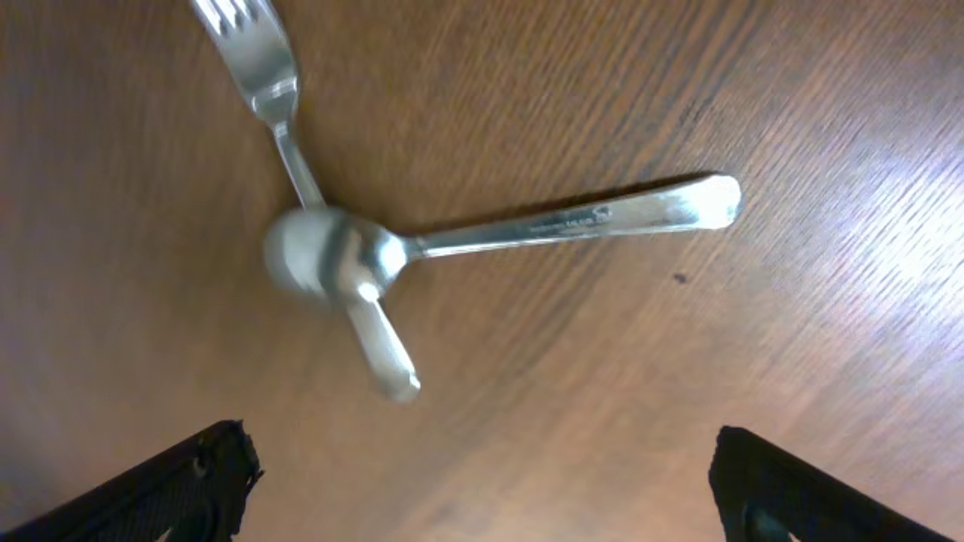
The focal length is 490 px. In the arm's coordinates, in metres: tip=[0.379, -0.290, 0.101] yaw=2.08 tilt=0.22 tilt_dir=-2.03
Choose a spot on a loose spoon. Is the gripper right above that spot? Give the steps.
Loose spoon: at (497, 238)
Where the gripper would land: (512, 291)
Offset right in the picture ≈ -0.006 m
Offset up in the picture ≈ 0.022 m
Picture right, in the arm's axes = (cos(yaw), sin(yaw)) = (cos(2.08), sin(2.08)) = (-0.487, 0.873)
Picture up, in the arm's axes = (-sin(yaw), cos(yaw)) = (-0.873, -0.487)
Move = offset right × picture right + offset up × picture up = -0.006 × (-0.487, 0.873) + 0.022 × (-0.873, -0.487) = (-0.016, -0.016) m
Goal = tip + move = (0.379, -0.290) + (-0.016, -0.016) = (0.363, -0.306) m
Distance to move = √((-0.016)² + (-0.016)²) = 0.023 m
Lined up (within 0.02 m)? 0.023 ≥ 0.02, so no
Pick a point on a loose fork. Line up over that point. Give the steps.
Loose fork: at (265, 76)
Where the gripper would land: (512, 291)
Offset right in the picture ≈ -0.097 m
Offset up in the picture ≈ 0.083 m
Picture right, in the arm's axes = (cos(yaw), sin(yaw)) = (cos(2.08), sin(2.08)) = (-0.487, 0.873)
Picture up, in the arm's axes = (-sin(yaw), cos(yaw)) = (-0.873, -0.487)
Move = offset right × picture right + offset up × picture up = -0.097 × (-0.487, 0.873) + 0.083 × (-0.873, -0.487) = (-0.025, -0.125) m
Goal = tip + move = (0.379, -0.290) + (-0.025, -0.125) = (0.354, -0.415) m
Distance to move = √((-0.025)² + (-0.125)²) = 0.127 m
Already lined up (within 0.02 m)? 0.127 ≥ 0.02, so no
